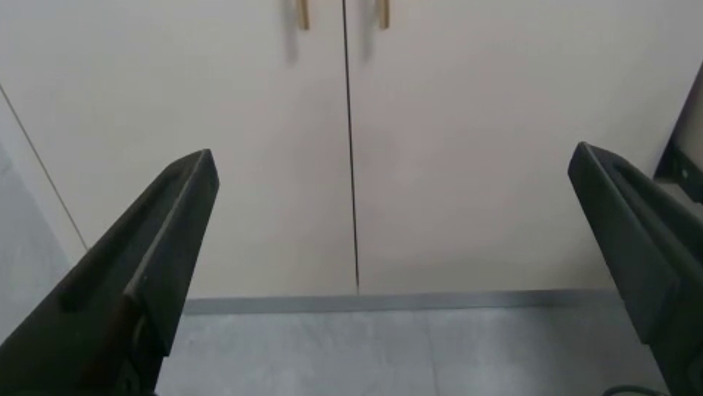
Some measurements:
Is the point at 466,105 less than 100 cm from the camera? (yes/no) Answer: Yes
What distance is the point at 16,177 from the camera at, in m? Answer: 0.629 m
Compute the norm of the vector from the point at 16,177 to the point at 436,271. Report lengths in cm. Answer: 61.5 cm
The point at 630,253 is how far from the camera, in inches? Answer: 3.9 in
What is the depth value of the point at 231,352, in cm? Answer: 84.3 cm
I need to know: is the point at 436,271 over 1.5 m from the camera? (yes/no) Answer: No
